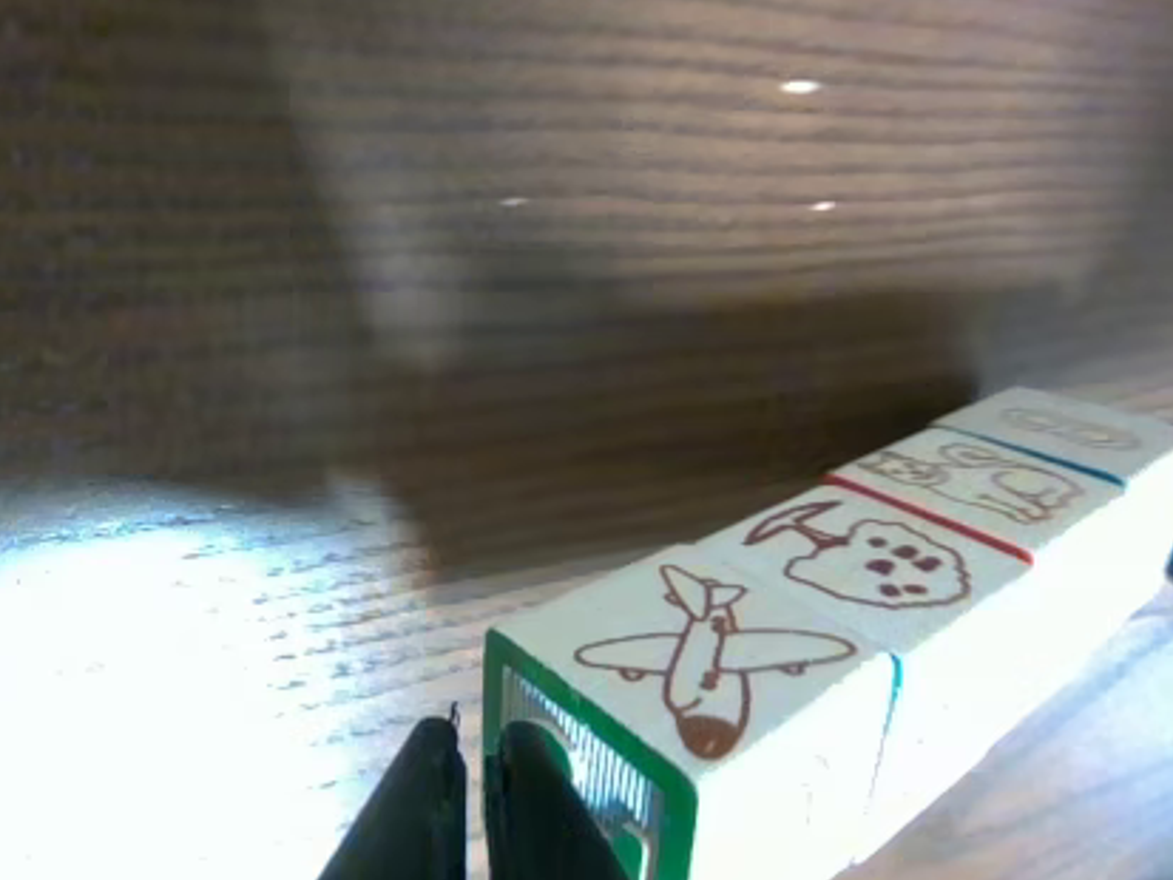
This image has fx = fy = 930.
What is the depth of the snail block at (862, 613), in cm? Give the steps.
Real size ≈ 3.7 cm
Edges: (782, 506), (975, 762)
Size in the image = √((975 − 782)² + (762 − 506)²) = 321 px
Depth = focal length × real size / size in the image = 930 × 3.7 / 321 = 10.7 cm
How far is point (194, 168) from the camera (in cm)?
9.0
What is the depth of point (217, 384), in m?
0.100
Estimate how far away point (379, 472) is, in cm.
11.3
